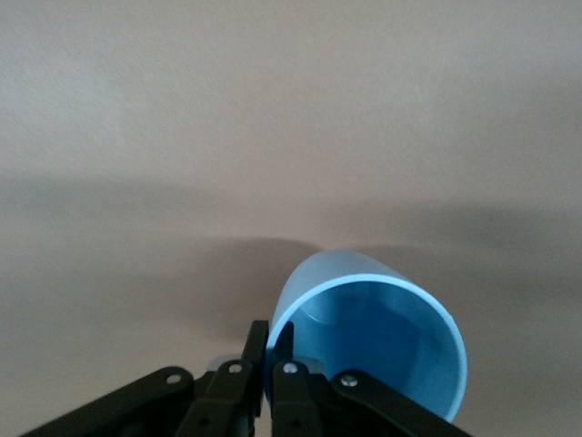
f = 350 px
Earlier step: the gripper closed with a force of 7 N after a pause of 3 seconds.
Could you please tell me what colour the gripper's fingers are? The gripper's fingers are black.
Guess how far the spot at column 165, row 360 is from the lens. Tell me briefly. It's roughly 27cm from the lens.
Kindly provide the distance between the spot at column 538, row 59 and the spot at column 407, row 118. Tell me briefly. Around 10cm, point to point.
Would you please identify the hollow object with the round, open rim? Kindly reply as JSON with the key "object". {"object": "cup"}
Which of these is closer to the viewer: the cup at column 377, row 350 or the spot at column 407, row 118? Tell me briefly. That's the cup at column 377, row 350.
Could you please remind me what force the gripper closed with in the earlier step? 7 N
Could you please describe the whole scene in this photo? A light blue cup is at the black fingers of a gripper, with its open rim facing the camera. Behind it is a plain, pale beige-grey surface with soft, dark shadows across it. Nothing else stands out in view.
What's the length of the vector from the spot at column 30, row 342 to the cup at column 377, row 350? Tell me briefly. About 26cm apart.
